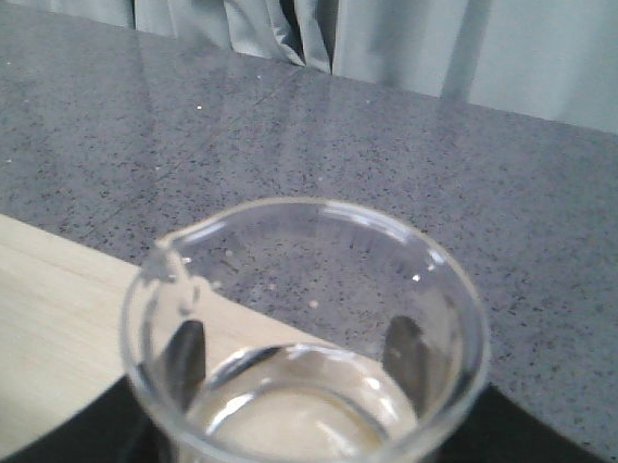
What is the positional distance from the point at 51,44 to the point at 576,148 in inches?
19.14

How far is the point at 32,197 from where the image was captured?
0.310m

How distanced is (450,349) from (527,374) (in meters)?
0.167

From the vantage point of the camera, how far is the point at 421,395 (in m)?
0.090

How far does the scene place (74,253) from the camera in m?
0.245

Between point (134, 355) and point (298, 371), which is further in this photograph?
point (298, 371)

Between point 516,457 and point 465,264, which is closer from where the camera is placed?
point 516,457

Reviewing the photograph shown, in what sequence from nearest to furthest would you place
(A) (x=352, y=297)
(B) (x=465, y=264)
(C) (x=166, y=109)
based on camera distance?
1. (A) (x=352, y=297)
2. (B) (x=465, y=264)
3. (C) (x=166, y=109)

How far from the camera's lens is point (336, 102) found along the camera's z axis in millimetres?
460

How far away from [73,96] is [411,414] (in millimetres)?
414

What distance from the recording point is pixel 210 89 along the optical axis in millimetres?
459

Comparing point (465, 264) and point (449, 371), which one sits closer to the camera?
point (449, 371)

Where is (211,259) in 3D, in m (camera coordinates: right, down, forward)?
(-0.014, 0.004, 0.078)

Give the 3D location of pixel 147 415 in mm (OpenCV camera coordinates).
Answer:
(-23, 26, 76)

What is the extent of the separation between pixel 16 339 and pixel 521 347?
0.214 m

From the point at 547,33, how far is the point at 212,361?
1.479 feet

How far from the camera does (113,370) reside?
19.9 centimetres

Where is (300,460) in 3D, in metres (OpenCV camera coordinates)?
(-0.001, 0.036, 0.085)

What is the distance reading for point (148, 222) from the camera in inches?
11.81

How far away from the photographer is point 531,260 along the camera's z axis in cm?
30.2

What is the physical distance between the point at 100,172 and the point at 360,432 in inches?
11.64

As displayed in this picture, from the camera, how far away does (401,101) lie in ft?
1.543

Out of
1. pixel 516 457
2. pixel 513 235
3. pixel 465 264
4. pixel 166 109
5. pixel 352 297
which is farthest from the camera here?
pixel 166 109
